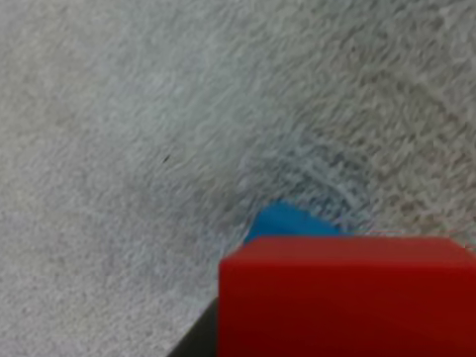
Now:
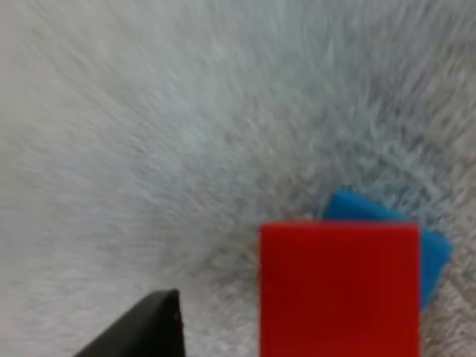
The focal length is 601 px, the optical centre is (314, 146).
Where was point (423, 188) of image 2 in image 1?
[343, 199]
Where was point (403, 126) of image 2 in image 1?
[324, 145]
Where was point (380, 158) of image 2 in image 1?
[305, 174]
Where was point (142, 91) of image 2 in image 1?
[81, 115]
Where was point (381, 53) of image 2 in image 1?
[303, 78]
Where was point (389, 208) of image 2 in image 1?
[314, 217]
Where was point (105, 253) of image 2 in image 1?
[54, 265]
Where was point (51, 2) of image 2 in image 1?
out of view
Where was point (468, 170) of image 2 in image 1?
[383, 183]
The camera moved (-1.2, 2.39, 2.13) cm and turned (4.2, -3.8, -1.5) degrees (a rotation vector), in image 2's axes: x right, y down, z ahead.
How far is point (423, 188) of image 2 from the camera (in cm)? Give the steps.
Match in image 1: (343, 199)
Lens distortion: small
Without the rotation = (343, 199) rotated by (-4.2, 3.8, 1.5) degrees = (382, 245)
Disparity in y = 245 - 188 = 57 px
Pixels from centre = 245 - 146 = 99 px
Depth = (focal length · move down - pixels from centre · move ahead) / disparity = (601 · 2.39 - 99 · 2.13) / 57 = (1436.39 - 210.87) / 57 = 1225.52 / 57 = 21.5 cm
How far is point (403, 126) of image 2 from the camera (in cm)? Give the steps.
Match in image 1: (324, 145)
Lens distortion: small
Without the rotation = (324, 145) rotated by (-4.2, 3.8, 1.5) degrees = (364, 190)
Disparity in y = 190 - 126 = 64 px
Pixels from centre = 190 - 146 = 44 px
Depth = (focal length · move down - pixels from centre · move ahead) / disparity = (601 · 2.39 - 44 · 2.13) / 64 = (1436.39 - 93.72) / 64 = 1342.67 / 64 = 21.0 cm
